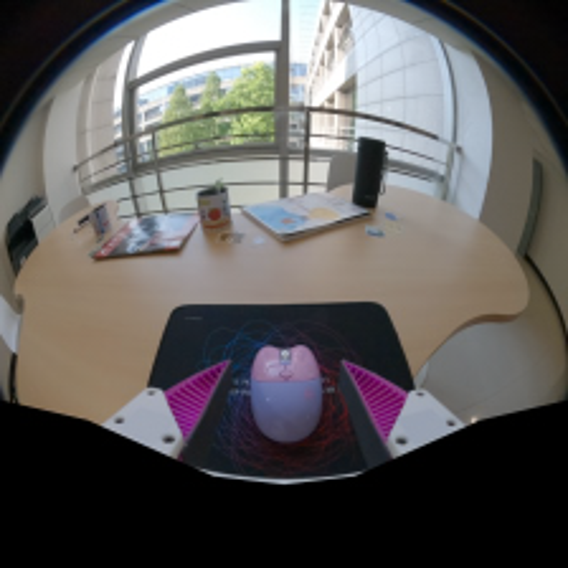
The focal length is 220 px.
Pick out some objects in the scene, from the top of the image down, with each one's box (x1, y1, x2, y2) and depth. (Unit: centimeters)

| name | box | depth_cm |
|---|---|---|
| black cylindrical speaker | [352, 137, 388, 208] | 49.9 |
| white chair | [327, 152, 358, 190] | 117.9 |
| white mug | [198, 188, 231, 228] | 44.0 |
| magazine | [243, 193, 370, 241] | 50.1 |
| magazine | [91, 213, 198, 259] | 47.0 |
| small sticker | [385, 221, 403, 233] | 51.2 |
| black mouse pad | [147, 302, 413, 479] | 25.5 |
| pink and purple computer mouse | [251, 345, 322, 441] | 17.5 |

